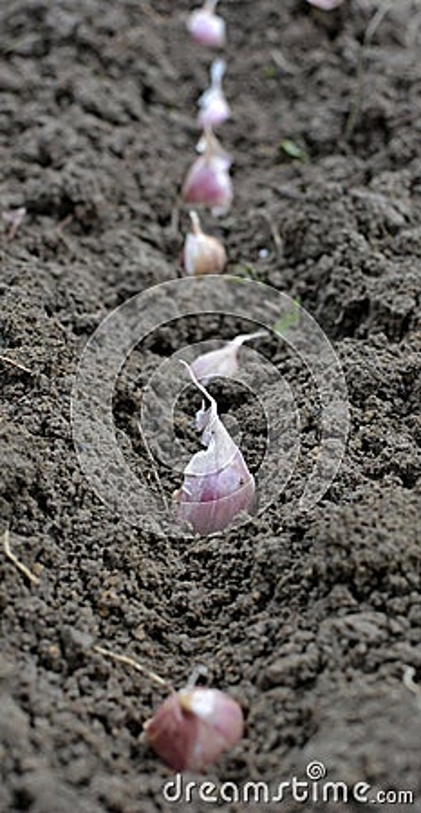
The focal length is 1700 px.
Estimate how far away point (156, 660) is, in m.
0.41
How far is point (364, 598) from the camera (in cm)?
40.5
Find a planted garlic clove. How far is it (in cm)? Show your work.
Position in the image: (214, 476)
Endpoints: (185, 362), (214, 532)
Apparent span = √((214 − 185)² + (532 − 362)²) = 172 px
Real span ≈ 4.5 cm
Distance = focal length × real span ÷ apparent span = 1700 × 4.5 ÷ 172 = 44.5 cm
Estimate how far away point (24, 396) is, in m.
0.46
